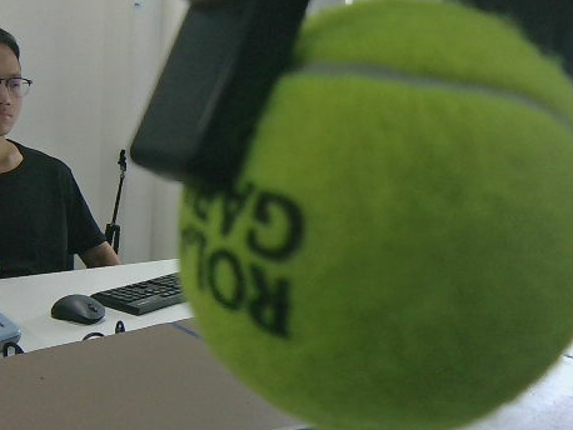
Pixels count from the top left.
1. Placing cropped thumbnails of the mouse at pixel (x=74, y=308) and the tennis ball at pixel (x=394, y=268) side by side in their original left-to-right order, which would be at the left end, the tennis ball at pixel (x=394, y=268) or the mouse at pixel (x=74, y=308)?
The mouse
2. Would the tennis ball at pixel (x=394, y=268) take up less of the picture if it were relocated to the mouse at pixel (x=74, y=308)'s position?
Yes
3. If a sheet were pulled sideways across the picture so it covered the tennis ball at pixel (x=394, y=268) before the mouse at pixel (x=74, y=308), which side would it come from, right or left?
Right
